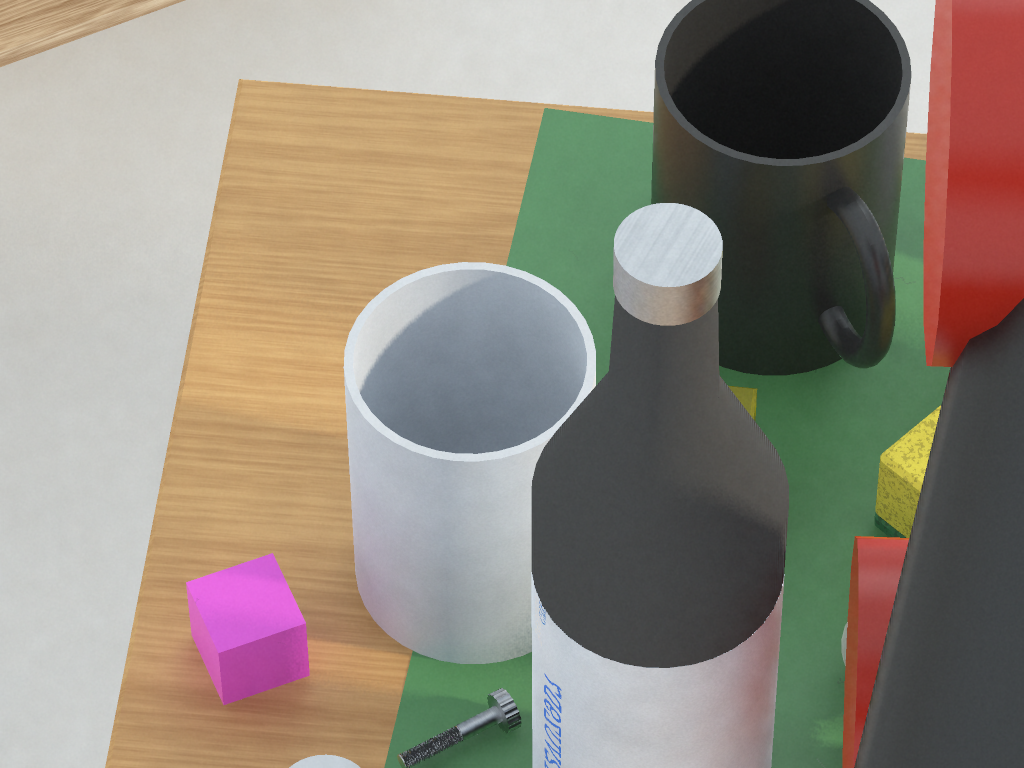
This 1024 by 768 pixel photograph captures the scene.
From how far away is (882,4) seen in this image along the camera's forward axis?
2.94 metres

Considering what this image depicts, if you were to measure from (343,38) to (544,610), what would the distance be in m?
1.56

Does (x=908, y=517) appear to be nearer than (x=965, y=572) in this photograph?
No

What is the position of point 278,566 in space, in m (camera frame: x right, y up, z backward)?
(-0.077, -0.061, -1.550)

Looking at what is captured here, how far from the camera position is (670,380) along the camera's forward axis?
1308 millimetres

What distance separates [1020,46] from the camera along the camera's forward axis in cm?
97.0

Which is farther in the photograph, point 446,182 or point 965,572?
point 446,182

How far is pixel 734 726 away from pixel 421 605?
0.522 ft

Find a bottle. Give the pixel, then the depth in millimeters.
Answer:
[658, 534], 1341 millimeters

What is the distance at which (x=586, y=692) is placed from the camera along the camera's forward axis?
1.40 meters

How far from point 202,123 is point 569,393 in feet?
4.48

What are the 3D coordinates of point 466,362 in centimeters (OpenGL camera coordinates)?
(-1.5, 0.7, -155.9)

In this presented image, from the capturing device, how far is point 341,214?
5.520ft

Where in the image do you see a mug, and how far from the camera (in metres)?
(457, 395), 1.573 metres

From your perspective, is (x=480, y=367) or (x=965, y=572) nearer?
(x=965, y=572)

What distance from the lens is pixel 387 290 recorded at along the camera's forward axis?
1.51 meters

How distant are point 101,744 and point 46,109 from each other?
472 mm

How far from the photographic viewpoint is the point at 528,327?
1.54 metres

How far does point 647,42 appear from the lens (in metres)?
2.92
